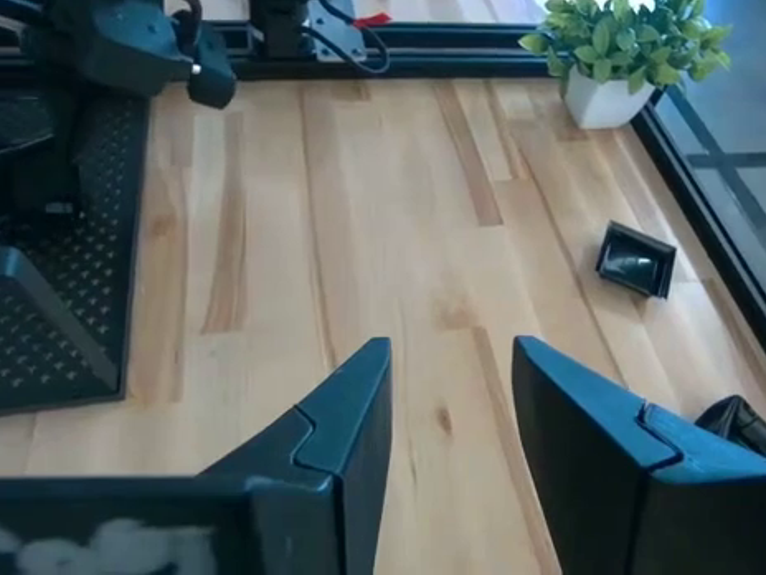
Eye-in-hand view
1. What distance separates the small black dish @ (634,263) from the camera?
(A) 46 centimetres
(B) 28 centimetres
(A) 46 centimetres
2. What would you say the width of the small black dish @ (634,263) is?
(A) 1 centimetre
(B) 2 centimetres
(C) 3 centimetres
(D) 6 centimetres
(D) 6 centimetres
